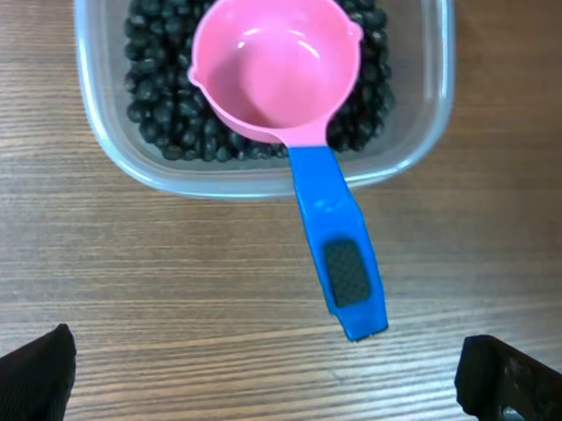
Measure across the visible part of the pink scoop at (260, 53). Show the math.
Actual size ≈ 7.3 cm
Edges: (199, 24), (347, 95)
Size in the image = √((347 − 199)² + (95 − 24)²) = 164 px
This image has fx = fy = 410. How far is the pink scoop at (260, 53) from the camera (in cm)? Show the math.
Distance = focal length × actual size ÷ size in the image = 410 × 7.3 ÷ 164 = 18.2 cm
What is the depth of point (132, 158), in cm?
16.7
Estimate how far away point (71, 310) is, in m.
0.24
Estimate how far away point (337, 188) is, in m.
0.17
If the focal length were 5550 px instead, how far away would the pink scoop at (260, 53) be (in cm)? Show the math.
Distance = focal length × actual size ÷ size in the image = 5550 × 7.3 ÷ 164 = 247.0 cm
